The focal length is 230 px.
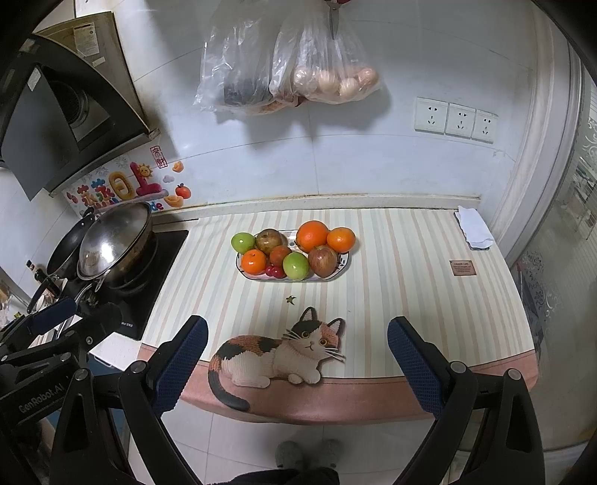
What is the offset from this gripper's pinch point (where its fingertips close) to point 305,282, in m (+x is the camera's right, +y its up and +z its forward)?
(0.019, -0.031, 0.404)

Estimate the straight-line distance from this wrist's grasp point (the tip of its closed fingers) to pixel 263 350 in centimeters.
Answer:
35.5

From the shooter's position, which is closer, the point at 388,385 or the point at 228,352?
the point at 388,385

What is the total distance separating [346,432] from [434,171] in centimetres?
114.6

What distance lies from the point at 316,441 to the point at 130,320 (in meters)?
0.97

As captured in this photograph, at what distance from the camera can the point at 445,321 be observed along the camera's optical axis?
16.02 inches

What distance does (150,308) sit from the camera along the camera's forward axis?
53.5 cm

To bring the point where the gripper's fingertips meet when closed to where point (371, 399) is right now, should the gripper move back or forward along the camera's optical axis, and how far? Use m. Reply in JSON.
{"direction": "forward", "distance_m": 0.211}

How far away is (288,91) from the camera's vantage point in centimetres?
35.8

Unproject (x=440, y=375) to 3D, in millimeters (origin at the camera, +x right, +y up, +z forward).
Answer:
(55, -47, 66)

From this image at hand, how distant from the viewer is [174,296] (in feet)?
1.83

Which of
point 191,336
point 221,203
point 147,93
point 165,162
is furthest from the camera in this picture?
point 221,203

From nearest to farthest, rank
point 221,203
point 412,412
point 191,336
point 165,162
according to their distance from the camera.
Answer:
point 191,336, point 412,412, point 165,162, point 221,203

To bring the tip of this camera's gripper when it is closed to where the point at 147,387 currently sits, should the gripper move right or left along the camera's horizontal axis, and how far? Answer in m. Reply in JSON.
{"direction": "left", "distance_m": 0.058}

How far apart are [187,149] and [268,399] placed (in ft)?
2.19

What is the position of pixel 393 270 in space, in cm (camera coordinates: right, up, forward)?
(23.0, -4.2, 51.5)

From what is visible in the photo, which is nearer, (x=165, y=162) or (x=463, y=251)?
(x=463, y=251)

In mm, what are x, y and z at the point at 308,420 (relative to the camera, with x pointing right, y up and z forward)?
(22, -305, 340)

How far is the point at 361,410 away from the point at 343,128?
0.61 metres

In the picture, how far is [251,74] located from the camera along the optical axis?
32.7 cm

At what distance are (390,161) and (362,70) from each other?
276 millimetres

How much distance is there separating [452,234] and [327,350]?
1.582ft

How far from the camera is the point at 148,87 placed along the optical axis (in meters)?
0.40

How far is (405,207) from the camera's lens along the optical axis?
0.65 metres

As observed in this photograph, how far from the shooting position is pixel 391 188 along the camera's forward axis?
24.42 inches

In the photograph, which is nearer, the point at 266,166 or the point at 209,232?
the point at 266,166

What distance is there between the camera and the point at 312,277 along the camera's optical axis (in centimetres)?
52.8
